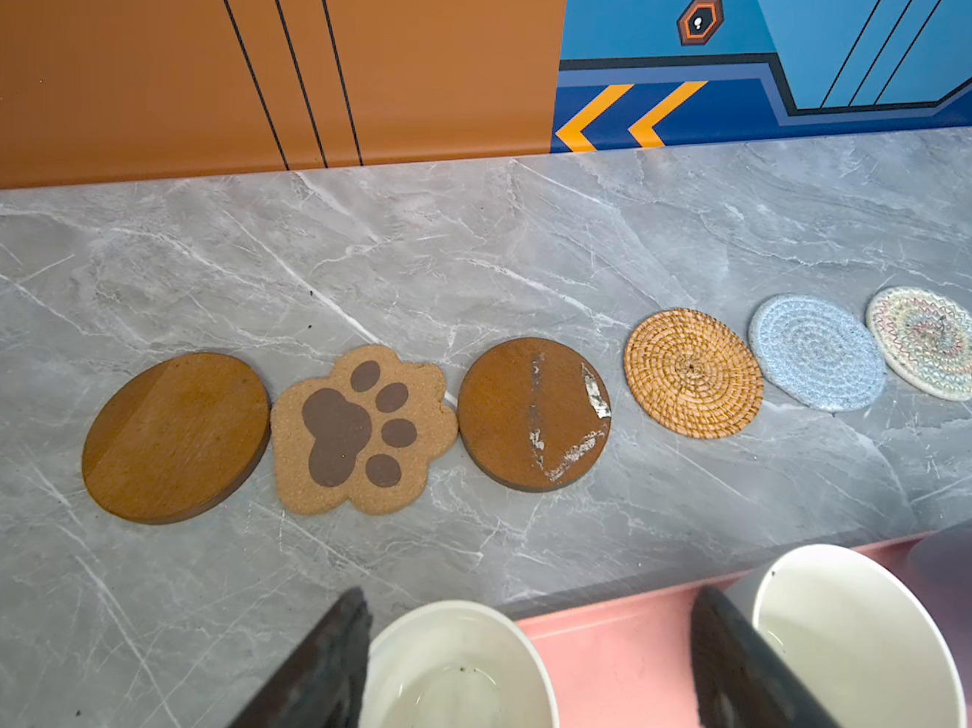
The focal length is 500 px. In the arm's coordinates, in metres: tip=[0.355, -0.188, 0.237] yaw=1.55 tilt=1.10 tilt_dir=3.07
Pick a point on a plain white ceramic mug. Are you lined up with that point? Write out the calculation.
Plain white ceramic mug: pixel (454, 698)
Spot straight below the gripper: (488, 688)
Offset right in the picture ≈ -0.018 m
Offset up in the picture ≈ -0.003 m
Picture right, in the arm's axes = (cos(yaw), sin(yaw)) = (cos(1.55), sin(1.55)) = (0.021, 1.000)
Picture up, in the arm's axes = (-sin(yaw), cos(yaw)) = (-1.000, 0.021)
Move = offset right × picture right + offset up × picture up = -0.018 × (0.021, 1.000) + (-0.003) × (-1.000, 0.021) = (0.003, -0.018) m
Target = tip + move = (0.355, -0.188) + (0.003, -0.018) = (0.358, -0.206) m
Length of the move = √(0.003² + (-0.018)²) = 0.018 m
Lined up (within 0.02 m)? 0.018 < 0.02, so yes
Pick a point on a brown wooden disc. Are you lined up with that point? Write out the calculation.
Brown wooden disc: pixel (178, 436)
Spot straight below the gripper: (488, 688)
Offset right in the picture ≈ -0.206 m
Offset up in the picture ≈ 0.130 m
Picture right, in the arm's axes = (cos(yaw), sin(yaw)) = (cos(1.55), sin(1.55)) = (0.021, 1.000)
Picture up, in the arm's axes = (-sin(yaw), cos(yaw)) = (-1.000, 0.021)
Move = offset right × picture right + offset up × picture up = -0.206 × (0.021, 1.000) + 0.130 × (-1.000, 0.021) = (-0.134, -0.203) m
Target = tip + move = (0.355, -0.188) + (-0.134, -0.203) = (0.221, -0.391) m
Length of the move = √((-0.134)² + (-0.203)²) = 0.243 m
Lined up (within 0.02 m)? 0.243 ≥ 0.02, so no
